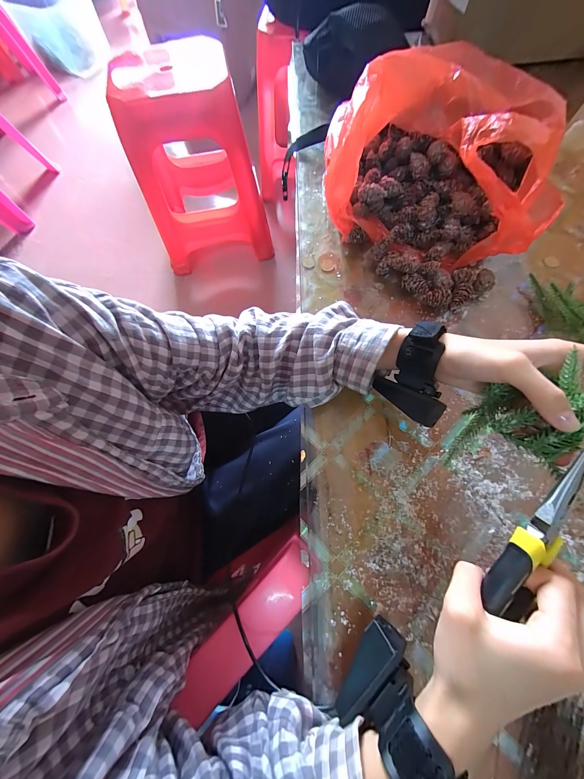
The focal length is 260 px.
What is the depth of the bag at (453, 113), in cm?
35.8
